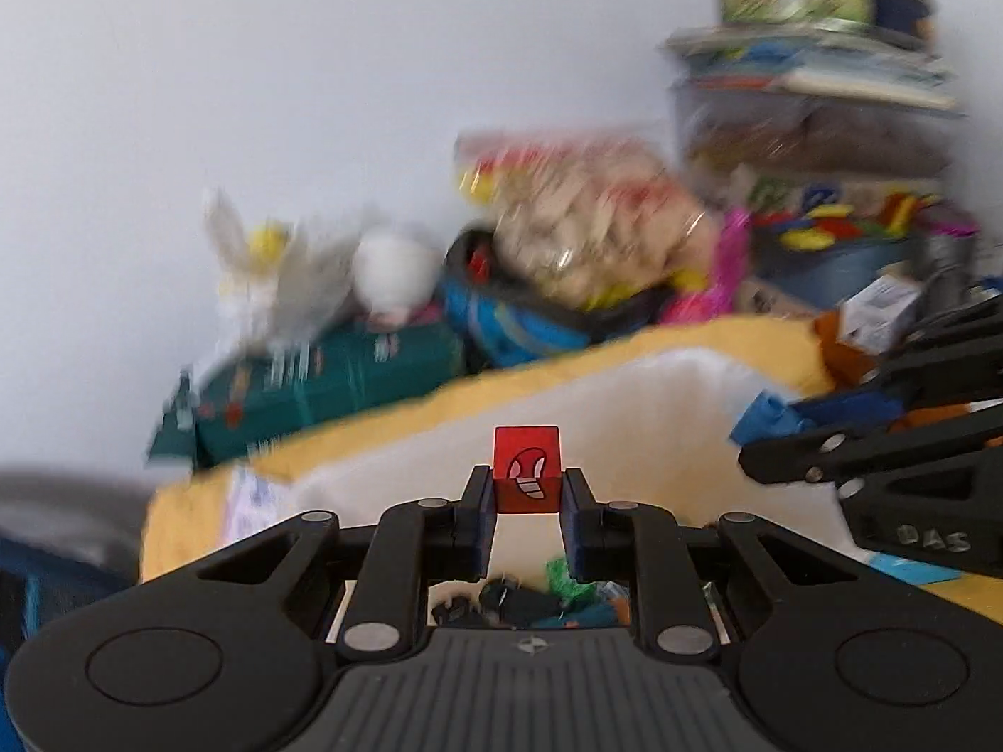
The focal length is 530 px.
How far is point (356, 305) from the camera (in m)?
0.510
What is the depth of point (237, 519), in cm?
33.9
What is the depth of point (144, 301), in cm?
49.9
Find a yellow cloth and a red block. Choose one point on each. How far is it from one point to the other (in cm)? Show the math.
Yellow cloth: at (185, 514), depth ≈ 34.7 cm
Red block: at (525, 457), depth ≈ 13.9 cm
Gap across the image ≈ 28.8 cm
Depth gap = 34.7 - 13.9 = 20.8 cm
Distance = √(gap across the image² + depth gap²) = √(28.8² + 20.8²) = 35.5 cm
